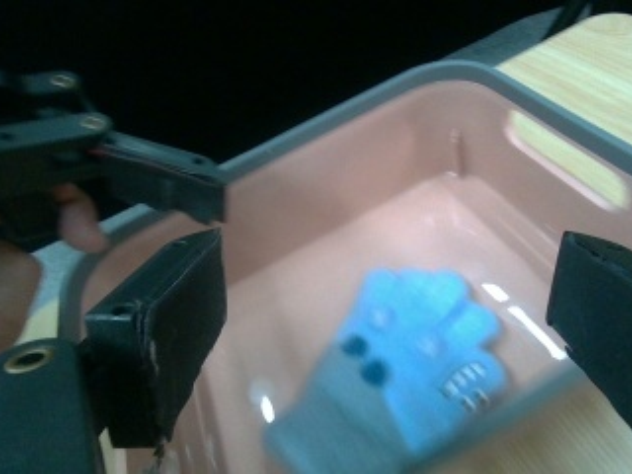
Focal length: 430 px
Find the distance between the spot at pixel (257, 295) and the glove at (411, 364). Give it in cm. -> 12.6
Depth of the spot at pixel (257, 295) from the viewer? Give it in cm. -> 30.0
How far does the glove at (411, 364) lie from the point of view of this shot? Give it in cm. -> 21.2
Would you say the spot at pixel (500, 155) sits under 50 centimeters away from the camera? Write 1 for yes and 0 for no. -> 1
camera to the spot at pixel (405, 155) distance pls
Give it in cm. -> 29.5
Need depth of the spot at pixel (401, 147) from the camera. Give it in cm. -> 29.0
